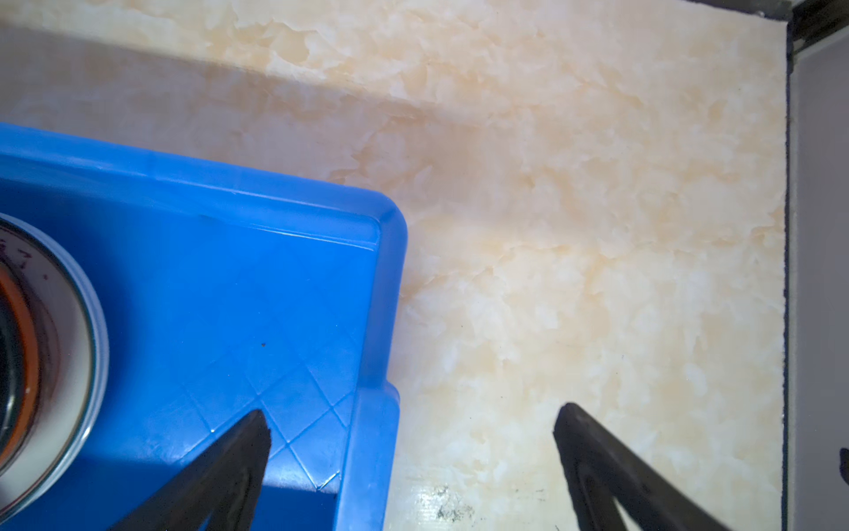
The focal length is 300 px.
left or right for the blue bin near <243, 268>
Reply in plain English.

Left.

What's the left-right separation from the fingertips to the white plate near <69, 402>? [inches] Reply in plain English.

My estimate is 7.8 inches to the left.

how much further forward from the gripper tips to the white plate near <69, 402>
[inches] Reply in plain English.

2.3 inches ahead.

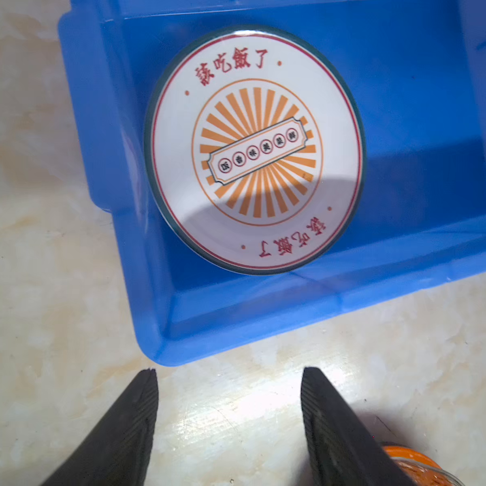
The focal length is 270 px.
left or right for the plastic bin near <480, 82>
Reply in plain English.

Right.

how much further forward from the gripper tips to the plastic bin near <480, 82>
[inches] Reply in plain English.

9.9 inches ahead.

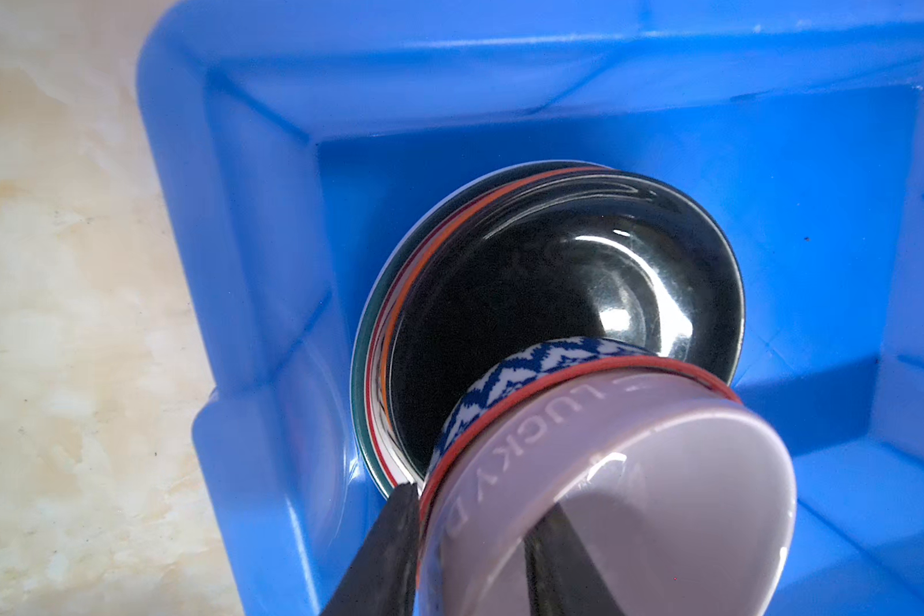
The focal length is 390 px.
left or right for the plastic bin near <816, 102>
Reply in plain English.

Right.

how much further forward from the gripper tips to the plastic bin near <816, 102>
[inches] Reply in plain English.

6.6 inches ahead.

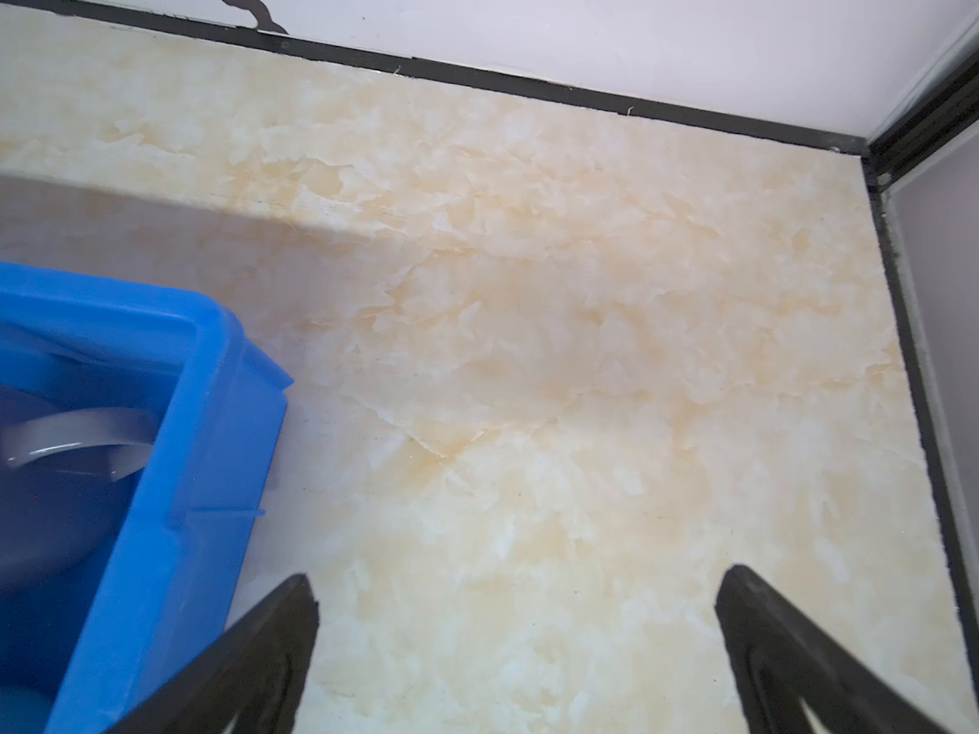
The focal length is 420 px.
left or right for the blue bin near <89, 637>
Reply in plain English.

Left.

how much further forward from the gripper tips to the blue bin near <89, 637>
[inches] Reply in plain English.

0.6 inches ahead.

